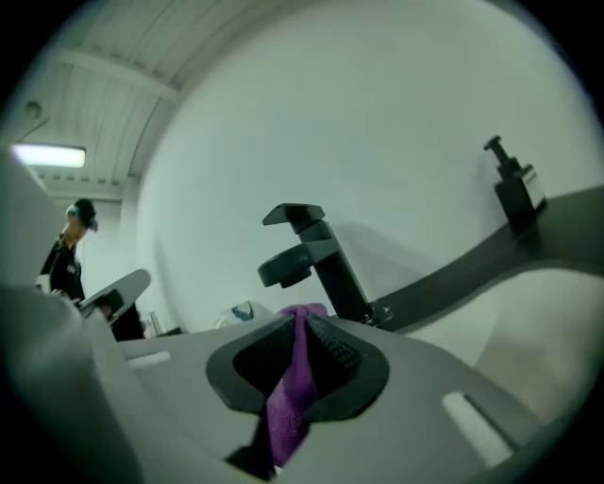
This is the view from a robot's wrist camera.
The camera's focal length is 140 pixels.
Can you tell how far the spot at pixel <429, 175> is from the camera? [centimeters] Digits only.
17.4
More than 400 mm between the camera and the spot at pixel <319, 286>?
no
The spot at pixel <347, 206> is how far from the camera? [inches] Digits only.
9.1
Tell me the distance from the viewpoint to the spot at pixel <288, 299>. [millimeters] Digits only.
288
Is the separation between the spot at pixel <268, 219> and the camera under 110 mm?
no
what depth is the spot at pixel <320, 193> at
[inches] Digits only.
9.9
